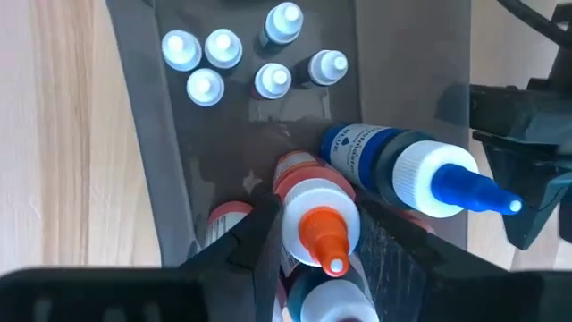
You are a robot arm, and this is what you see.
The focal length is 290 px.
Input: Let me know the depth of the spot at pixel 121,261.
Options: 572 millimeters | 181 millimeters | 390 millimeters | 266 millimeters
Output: 181 millimeters
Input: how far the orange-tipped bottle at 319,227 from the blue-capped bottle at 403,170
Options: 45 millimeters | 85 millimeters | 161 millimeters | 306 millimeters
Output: 45 millimeters
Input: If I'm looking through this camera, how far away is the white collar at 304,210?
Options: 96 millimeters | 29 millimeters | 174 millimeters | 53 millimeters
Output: 96 millimeters
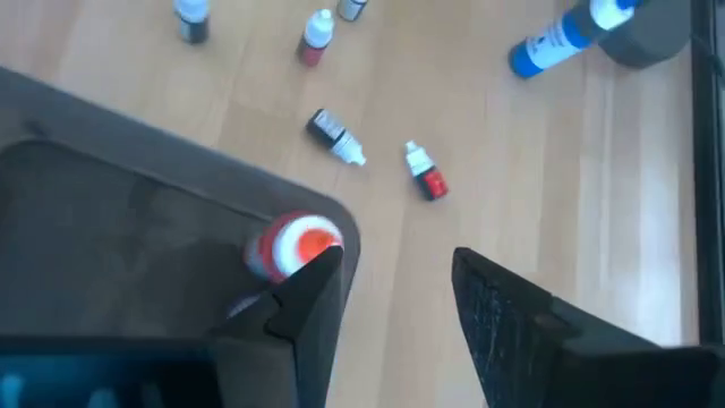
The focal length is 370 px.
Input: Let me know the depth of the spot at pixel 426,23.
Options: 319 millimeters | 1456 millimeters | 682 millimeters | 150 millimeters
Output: 319 millimeters
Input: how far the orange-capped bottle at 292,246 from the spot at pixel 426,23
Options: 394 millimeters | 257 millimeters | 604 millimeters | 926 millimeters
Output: 257 millimeters
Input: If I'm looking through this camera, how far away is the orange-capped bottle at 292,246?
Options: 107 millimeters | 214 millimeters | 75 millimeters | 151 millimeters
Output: 151 millimeters
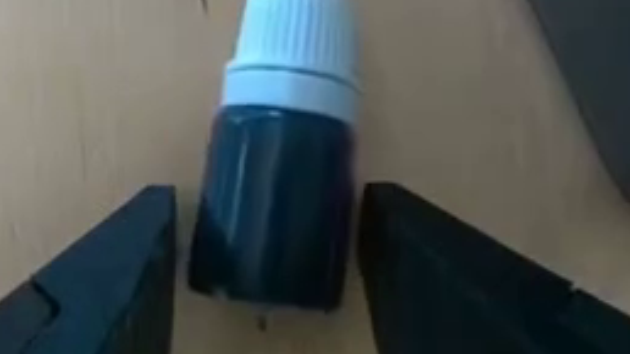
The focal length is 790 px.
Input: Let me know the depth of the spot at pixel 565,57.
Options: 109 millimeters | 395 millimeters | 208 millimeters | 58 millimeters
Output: 109 millimeters
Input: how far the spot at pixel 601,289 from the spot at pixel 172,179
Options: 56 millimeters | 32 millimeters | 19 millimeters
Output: 56 millimeters
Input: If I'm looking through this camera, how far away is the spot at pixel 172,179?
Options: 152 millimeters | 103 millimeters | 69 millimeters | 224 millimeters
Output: 103 millimeters
